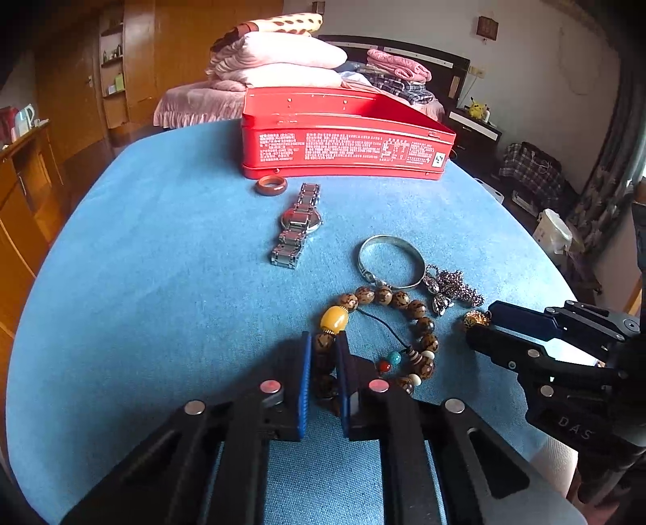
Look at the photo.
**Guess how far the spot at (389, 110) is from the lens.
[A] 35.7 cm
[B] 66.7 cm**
[A]

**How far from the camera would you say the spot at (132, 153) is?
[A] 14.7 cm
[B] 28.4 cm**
[B]

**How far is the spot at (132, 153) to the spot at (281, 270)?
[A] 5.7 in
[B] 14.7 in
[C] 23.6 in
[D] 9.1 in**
[B]

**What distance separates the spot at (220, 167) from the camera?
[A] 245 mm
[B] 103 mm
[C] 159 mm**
[A]

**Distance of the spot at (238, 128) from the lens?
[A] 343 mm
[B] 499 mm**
[A]

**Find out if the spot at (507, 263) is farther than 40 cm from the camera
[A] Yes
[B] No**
[B]

